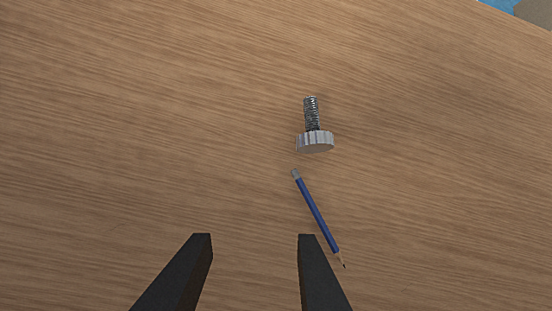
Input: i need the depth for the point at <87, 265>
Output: About 17.5 centimeters
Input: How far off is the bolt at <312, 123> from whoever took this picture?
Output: About 21.9 centimeters
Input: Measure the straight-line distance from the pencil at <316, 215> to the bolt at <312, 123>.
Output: About 9.1 centimeters
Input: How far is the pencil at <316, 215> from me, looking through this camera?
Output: About 21.5 centimeters
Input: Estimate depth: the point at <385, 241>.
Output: About 23.0 centimeters
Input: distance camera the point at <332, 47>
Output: About 28.2 centimeters
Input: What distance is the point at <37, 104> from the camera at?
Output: About 19.7 centimeters
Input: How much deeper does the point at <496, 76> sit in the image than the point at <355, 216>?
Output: About 10.1 centimeters
